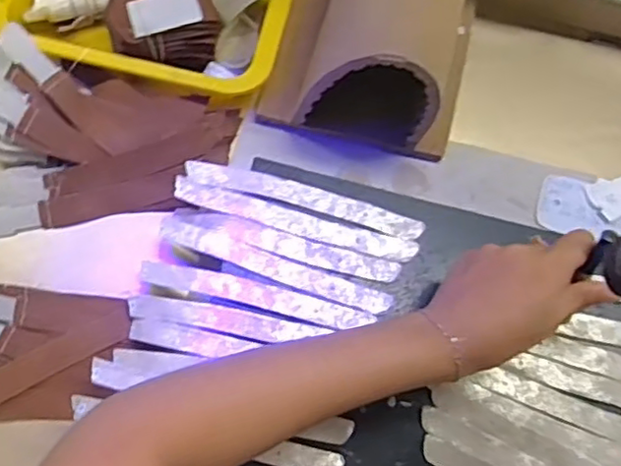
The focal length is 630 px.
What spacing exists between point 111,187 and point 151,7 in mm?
152

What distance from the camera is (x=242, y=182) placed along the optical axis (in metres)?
0.503

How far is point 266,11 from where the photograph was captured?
0.581 m

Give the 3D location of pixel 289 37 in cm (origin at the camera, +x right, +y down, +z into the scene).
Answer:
(-2.4, -18.0, 60.8)

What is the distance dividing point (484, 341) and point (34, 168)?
0.383 m

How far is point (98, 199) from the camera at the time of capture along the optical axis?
1.720 feet

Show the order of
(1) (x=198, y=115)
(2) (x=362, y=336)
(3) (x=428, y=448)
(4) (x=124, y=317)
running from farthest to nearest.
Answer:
1. (1) (x=198, y=115)
2. (4) (x=124, y=317)
3. (3) (x=428, y=448)
4. (2) (x=362, y=336)

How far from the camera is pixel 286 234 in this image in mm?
489

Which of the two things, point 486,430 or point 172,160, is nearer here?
point 486,430

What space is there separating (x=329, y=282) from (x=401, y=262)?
5.7 cm

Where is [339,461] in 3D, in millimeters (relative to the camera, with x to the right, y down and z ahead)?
(18, 161, 438)

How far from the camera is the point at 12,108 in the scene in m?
0.502

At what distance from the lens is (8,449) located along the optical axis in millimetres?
456

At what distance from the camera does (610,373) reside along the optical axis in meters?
0.480

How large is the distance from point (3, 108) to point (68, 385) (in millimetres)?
234

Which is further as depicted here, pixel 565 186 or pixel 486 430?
pixel 565 186

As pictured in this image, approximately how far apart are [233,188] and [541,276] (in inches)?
9.02

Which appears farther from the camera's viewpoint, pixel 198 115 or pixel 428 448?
pixel 198 115

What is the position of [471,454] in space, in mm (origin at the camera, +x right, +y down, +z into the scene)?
(109, 156, 448)

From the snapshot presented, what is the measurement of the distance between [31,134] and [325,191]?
24.7 cm

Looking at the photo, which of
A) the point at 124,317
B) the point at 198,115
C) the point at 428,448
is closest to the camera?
the point at 428,448

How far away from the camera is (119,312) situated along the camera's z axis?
0.493m

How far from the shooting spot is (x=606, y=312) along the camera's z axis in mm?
498
